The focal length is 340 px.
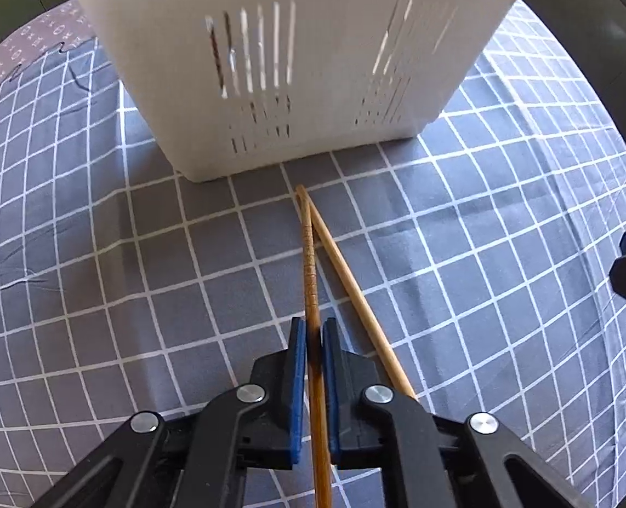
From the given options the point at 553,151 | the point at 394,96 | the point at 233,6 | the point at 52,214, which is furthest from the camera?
the point at 553,151

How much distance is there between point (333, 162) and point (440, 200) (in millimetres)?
59

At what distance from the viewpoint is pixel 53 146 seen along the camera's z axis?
15.6cm

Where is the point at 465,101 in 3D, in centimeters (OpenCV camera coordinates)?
(9.8, -9.7, 18.4)

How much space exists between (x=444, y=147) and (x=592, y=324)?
14.9 cm

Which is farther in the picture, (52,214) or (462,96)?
(462,96)

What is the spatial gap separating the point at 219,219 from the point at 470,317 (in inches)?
5.12

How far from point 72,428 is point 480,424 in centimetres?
17.6

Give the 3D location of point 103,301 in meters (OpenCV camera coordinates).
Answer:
(-0.100, 0.023, 0.138)

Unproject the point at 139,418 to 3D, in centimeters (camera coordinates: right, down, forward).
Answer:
(-4.2, 4.0, 6.7)

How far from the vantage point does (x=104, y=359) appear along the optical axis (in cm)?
13.2

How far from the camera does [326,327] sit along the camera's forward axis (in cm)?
11.2

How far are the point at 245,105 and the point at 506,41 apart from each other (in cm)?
25.2

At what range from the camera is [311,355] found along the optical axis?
0.393 ft

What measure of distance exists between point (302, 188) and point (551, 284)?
152 mm

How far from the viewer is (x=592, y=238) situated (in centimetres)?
17.1

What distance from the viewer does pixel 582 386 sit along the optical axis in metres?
0.146

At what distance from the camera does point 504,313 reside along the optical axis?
6.02 inches

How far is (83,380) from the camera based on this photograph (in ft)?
0.419

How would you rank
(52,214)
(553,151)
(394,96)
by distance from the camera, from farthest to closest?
(553,151) → (52,214) → (394,96)

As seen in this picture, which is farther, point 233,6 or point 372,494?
point 372,494

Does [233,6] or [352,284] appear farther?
[352,284]

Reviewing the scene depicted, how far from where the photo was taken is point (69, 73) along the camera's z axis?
17.0 cm
